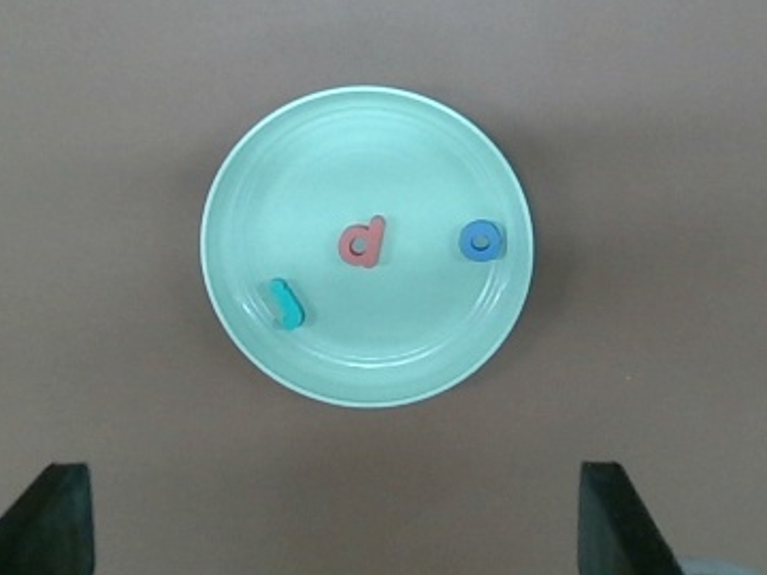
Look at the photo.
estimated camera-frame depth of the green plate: 52cm
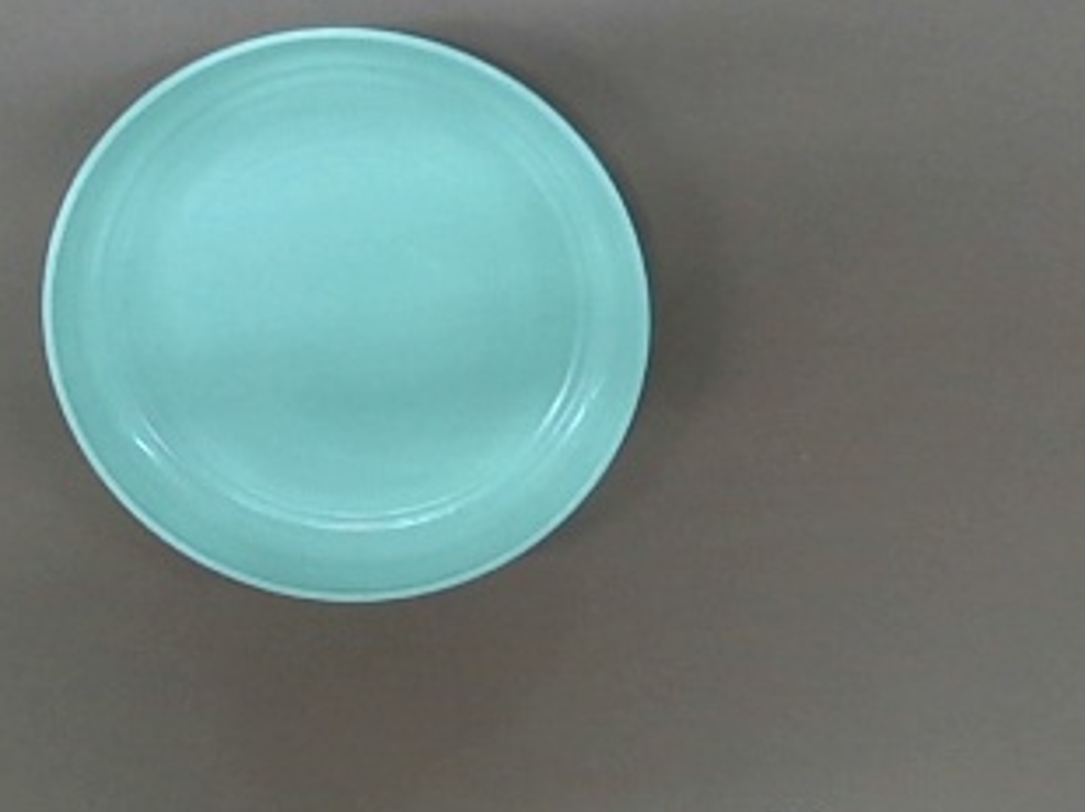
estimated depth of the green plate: 46cm
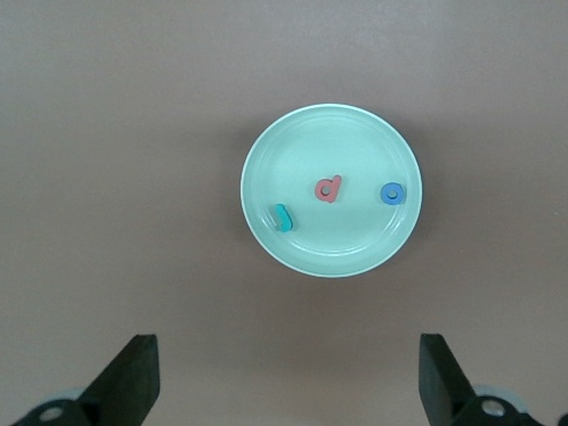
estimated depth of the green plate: 51cm
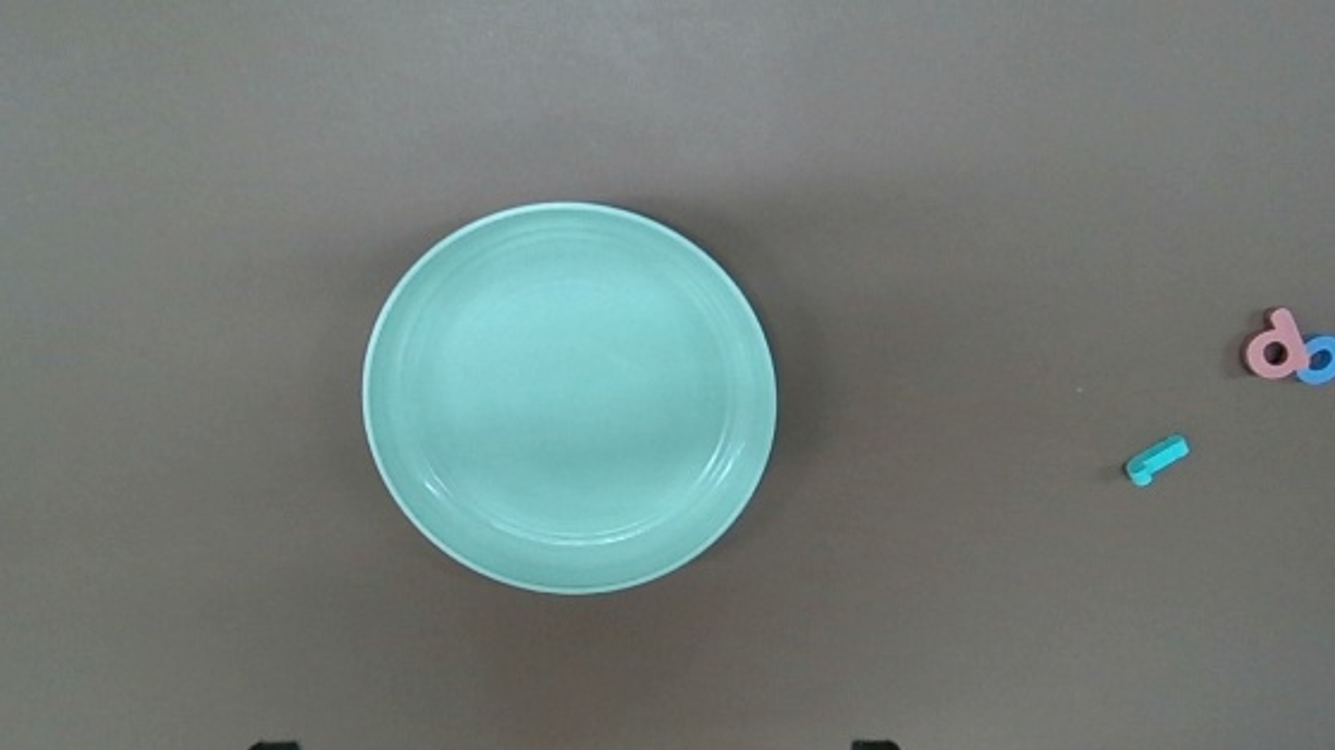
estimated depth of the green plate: 46cm
